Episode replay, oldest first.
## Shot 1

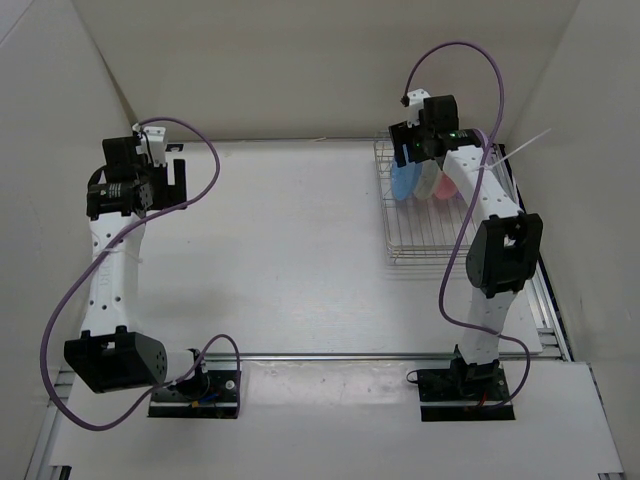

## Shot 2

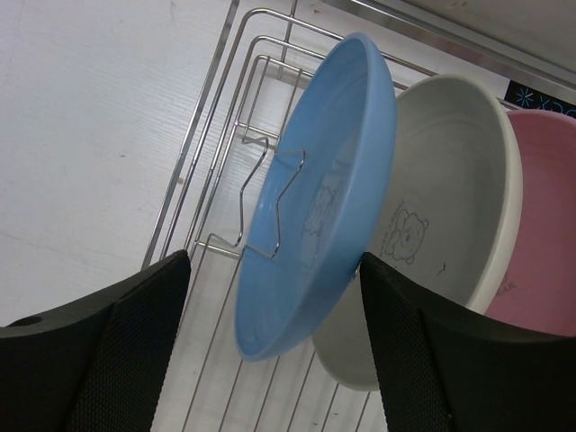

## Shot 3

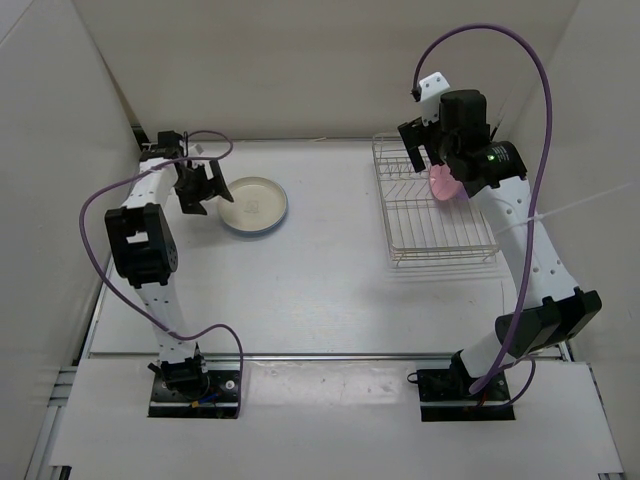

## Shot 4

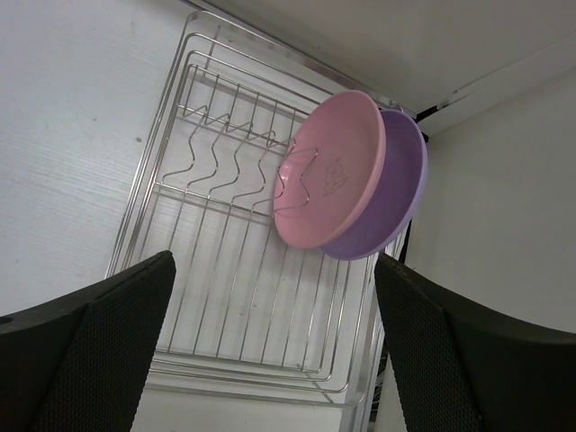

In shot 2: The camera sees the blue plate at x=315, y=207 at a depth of 9.3 inches.
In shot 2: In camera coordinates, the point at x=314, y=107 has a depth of 10.3 inches.
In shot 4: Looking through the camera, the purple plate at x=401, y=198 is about 15.1 inches away.
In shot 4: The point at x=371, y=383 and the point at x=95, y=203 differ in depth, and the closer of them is the point at x=95, y=203.
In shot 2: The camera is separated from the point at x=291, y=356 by 13.2 inches.
